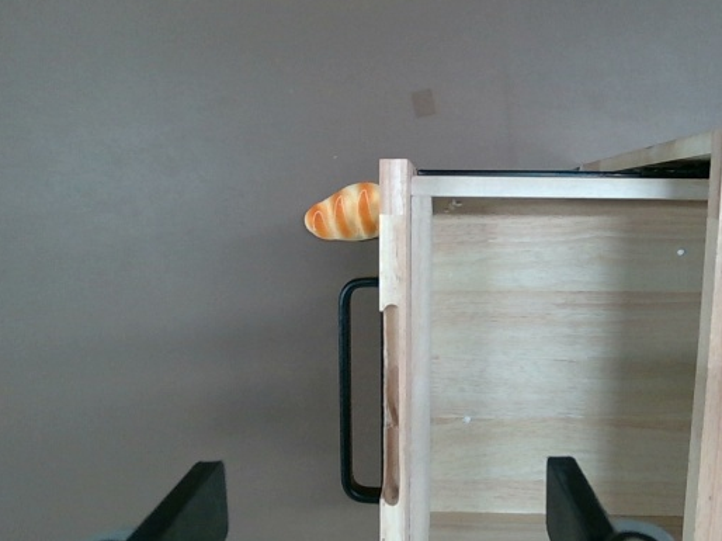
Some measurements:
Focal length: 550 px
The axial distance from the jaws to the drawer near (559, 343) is ten inches.
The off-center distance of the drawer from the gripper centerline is five inches right.
